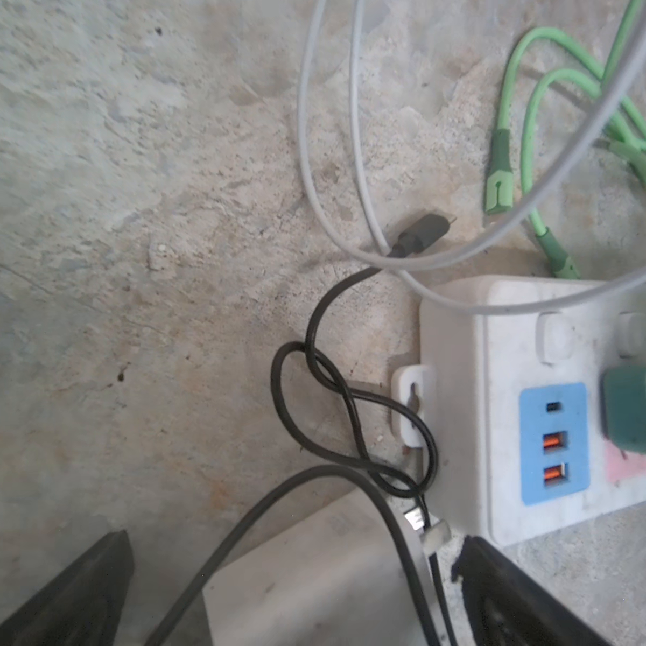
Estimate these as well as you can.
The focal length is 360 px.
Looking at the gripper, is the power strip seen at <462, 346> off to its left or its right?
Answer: right
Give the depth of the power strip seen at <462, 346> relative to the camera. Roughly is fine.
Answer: 11 centimetres
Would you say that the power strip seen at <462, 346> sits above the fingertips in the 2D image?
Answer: yes
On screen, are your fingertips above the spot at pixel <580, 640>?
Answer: yes
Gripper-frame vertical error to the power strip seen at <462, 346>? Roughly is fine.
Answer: 4 centimetres up
